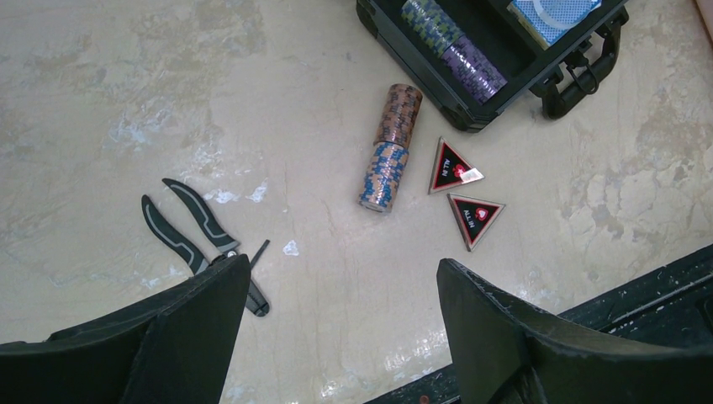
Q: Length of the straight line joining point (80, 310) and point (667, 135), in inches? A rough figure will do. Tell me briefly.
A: Looks like 28 inches.
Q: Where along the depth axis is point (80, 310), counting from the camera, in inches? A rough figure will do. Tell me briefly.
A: Around 14 inches.
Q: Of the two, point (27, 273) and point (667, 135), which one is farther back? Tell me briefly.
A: point (667, 135)
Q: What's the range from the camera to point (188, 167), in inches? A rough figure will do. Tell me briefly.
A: 15 inches or so.
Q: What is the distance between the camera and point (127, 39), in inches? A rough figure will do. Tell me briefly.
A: Approximately 16 inches.
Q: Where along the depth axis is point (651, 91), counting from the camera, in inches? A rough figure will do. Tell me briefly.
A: 19 inches, roughly.
